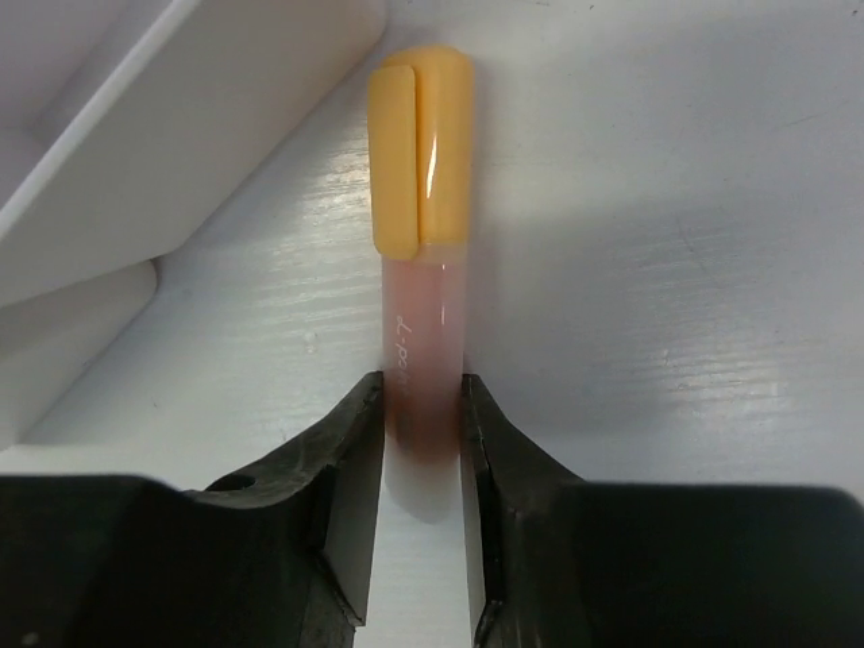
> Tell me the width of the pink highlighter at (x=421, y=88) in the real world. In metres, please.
0.020 m.
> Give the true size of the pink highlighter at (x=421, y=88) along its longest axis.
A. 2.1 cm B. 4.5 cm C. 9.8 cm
C
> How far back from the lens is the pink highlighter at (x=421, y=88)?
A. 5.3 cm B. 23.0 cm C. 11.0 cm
C
